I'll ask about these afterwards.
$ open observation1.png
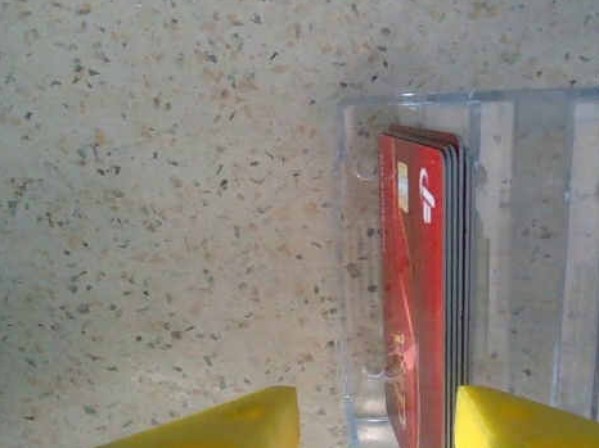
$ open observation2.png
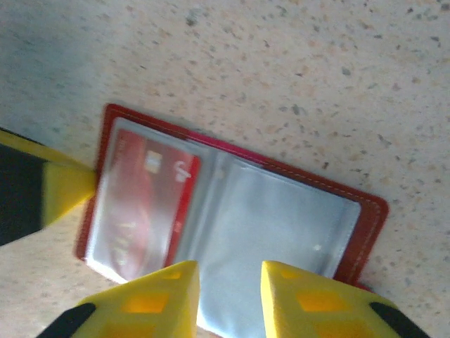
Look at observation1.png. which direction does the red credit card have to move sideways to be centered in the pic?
left
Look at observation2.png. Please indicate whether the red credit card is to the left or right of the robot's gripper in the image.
left
